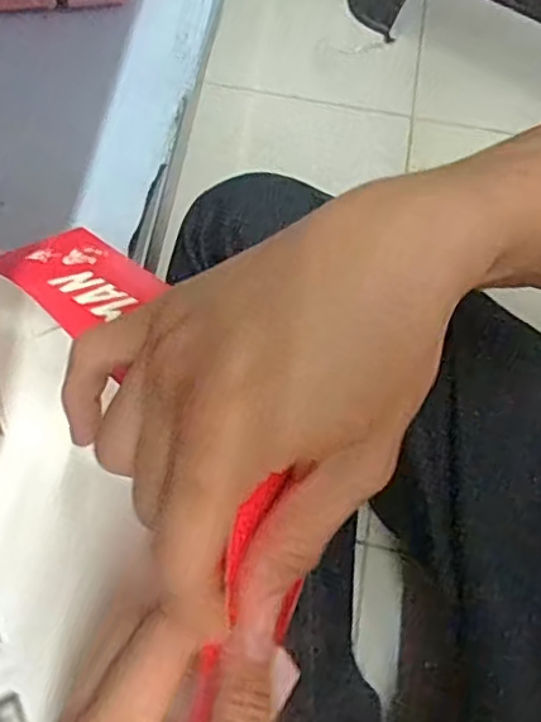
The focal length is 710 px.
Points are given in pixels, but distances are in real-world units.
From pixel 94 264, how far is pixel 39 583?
0.148 metres

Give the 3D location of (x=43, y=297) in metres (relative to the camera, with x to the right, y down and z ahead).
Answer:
(-0.090, -0.027, 0.274)

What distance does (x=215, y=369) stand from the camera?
0.616 feet

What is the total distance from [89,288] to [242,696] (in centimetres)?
15.4

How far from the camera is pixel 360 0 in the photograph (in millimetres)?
689

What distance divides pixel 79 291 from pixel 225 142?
0.472 metres

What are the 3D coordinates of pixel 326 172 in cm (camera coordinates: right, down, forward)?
(5.8, -20.4, 73.9)

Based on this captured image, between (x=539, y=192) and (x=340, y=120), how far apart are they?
460 mm

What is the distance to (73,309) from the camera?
0.896 ft

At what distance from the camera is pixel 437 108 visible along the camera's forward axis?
67.5cm

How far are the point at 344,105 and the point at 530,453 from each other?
0.376m

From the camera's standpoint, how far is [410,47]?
0.696 m

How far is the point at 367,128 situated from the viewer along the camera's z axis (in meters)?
0.693

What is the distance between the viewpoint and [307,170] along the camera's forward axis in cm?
74.0

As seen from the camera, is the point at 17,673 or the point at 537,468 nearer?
the point at 17,673

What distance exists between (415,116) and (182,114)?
0.304 m

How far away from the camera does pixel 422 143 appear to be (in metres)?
0.700

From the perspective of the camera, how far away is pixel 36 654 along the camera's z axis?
1.055 feet

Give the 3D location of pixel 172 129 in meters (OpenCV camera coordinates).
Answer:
(-0.067, -0.158, 0.456)
